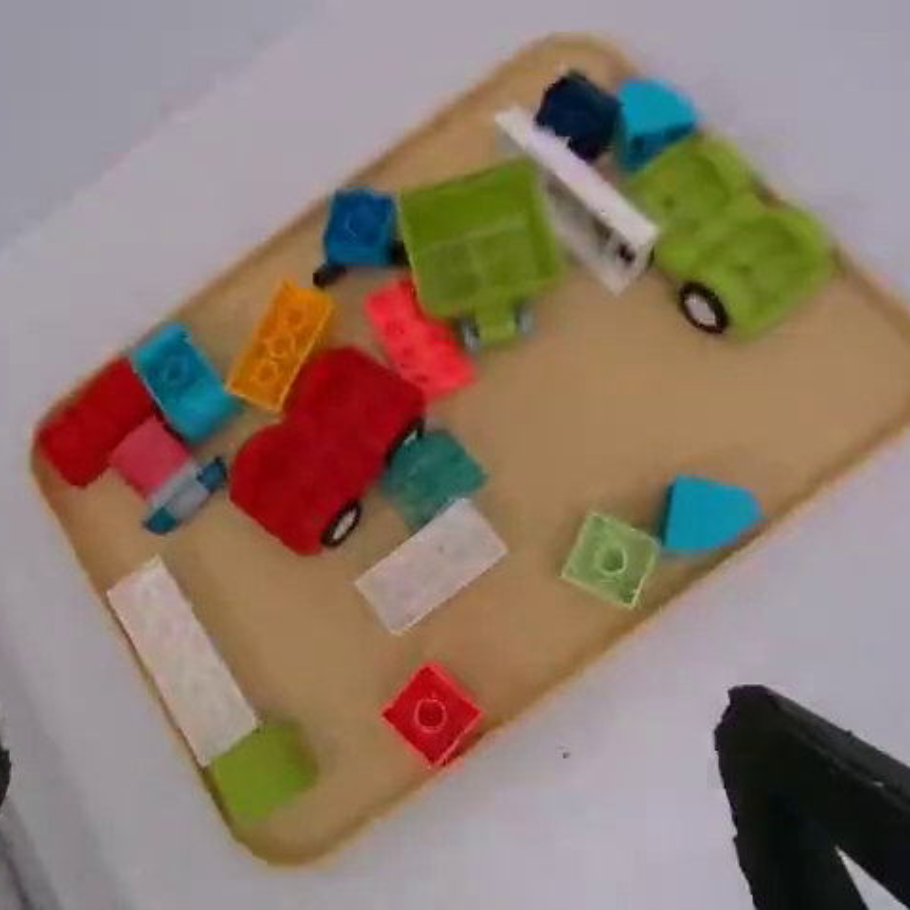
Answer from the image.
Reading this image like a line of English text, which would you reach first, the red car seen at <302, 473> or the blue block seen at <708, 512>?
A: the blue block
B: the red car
B
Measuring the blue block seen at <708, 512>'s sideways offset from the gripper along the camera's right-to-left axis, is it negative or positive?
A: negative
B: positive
A
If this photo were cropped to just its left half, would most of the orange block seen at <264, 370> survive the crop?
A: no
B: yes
B
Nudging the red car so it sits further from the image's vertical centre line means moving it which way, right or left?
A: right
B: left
B
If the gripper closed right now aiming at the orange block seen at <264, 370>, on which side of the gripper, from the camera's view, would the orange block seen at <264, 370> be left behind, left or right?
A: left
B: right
A
